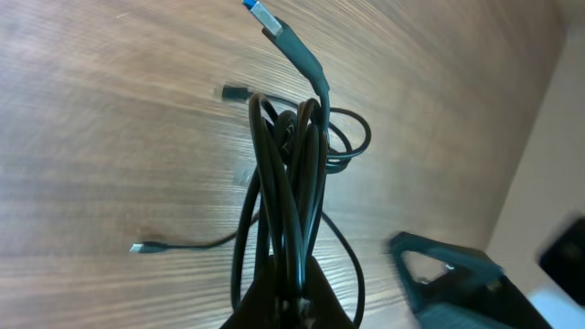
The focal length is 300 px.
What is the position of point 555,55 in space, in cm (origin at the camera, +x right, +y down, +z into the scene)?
(61.4, -25.8, 68.7)

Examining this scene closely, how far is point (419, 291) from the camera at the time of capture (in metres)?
0.20

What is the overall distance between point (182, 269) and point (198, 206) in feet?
0.20

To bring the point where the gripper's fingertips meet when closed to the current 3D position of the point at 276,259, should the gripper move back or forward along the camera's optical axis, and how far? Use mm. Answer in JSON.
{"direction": "back", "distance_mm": 17}

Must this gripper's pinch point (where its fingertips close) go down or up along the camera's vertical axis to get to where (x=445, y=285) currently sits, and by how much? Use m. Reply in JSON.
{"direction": "down", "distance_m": 0.046}

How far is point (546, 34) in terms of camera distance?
618 millimetres

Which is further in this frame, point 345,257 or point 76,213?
point 345,257

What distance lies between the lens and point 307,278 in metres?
0.07

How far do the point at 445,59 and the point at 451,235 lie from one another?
1.191ft

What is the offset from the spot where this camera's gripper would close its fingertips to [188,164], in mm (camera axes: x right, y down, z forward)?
(-84, -35, 147)

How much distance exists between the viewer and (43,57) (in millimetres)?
173

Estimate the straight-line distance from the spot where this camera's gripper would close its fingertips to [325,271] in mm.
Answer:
317

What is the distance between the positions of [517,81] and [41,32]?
2.451ft

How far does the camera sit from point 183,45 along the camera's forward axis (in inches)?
8.51

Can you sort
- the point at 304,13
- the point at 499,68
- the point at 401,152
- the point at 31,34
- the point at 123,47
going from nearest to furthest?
the point at 31,34
the point at 123,47
the point at 304,13
the point at 401,152
the point at 499,68

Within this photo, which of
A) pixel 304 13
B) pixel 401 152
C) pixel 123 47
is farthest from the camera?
pixel 401 152

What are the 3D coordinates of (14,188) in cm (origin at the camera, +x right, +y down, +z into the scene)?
(-17.2, 1.4, 18.2)

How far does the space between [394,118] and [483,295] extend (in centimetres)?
24.6

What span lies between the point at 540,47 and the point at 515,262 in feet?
1.63

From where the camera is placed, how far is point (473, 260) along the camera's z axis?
187 millimetres

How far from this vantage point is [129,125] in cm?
21.0

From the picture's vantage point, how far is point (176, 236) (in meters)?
0.25

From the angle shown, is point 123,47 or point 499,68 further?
point 499,68

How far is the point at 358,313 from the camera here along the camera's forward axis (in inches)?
18.51

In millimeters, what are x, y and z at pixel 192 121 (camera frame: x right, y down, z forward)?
(-80, -35, 235)

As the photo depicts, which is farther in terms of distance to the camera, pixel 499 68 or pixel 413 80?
pixel 499 68

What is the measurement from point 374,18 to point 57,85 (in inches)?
11.57
